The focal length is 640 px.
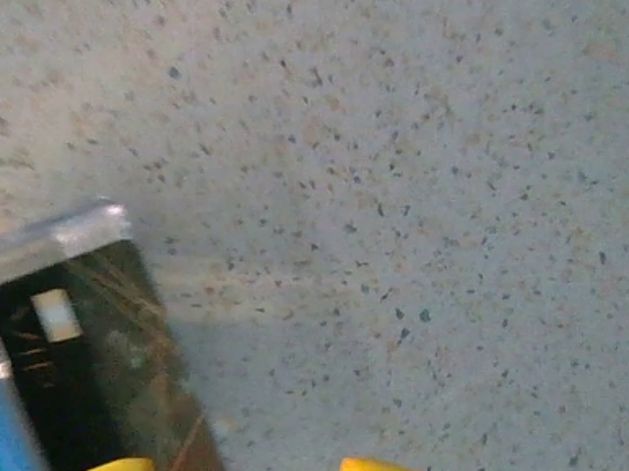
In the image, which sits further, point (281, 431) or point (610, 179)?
point (610, 179)

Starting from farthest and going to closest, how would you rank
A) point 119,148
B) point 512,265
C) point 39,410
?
point 512,265
point 119,148
point 39,410

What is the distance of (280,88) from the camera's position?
0.196 meters

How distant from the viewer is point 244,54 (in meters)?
0.192

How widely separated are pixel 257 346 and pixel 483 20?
129 millimetres

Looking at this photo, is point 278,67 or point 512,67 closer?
point 278,67

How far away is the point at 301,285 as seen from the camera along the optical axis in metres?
0.199

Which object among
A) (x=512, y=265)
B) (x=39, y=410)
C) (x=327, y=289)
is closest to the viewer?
(x=39, y=410)

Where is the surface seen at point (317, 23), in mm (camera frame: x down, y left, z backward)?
(-65, -1, -200)

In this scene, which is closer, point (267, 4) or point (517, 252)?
point (267, 4)

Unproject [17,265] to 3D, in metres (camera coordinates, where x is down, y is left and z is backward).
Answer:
(0.006, 0.061, -0.124)

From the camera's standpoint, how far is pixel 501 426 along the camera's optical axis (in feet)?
0.725

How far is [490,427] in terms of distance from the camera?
0.220 meters

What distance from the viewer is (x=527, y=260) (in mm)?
223

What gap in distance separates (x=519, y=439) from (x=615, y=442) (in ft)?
0.127

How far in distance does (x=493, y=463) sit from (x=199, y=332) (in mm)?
111

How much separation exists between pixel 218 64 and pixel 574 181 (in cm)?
12.7

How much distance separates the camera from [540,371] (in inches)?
8.87

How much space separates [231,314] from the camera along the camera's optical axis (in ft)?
0.629

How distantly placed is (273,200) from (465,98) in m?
0.073

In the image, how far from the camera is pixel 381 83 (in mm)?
206

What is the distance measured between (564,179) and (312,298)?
3.83 inches

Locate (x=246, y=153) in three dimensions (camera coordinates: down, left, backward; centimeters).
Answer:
(-2.5, 2.1, -19.3)
